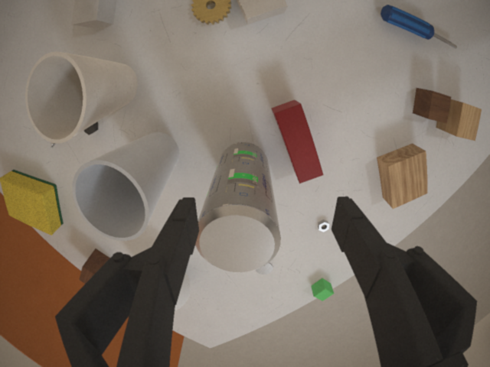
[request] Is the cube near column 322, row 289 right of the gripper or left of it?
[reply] right
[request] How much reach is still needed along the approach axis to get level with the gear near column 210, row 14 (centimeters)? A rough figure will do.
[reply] 13 centimeters
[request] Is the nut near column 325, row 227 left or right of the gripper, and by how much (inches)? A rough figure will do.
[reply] 3 inches right
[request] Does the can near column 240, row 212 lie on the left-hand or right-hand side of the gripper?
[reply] left
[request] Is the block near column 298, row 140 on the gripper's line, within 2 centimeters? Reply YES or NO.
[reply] NO
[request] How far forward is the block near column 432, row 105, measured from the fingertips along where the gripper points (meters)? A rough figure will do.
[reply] 0.10 meters
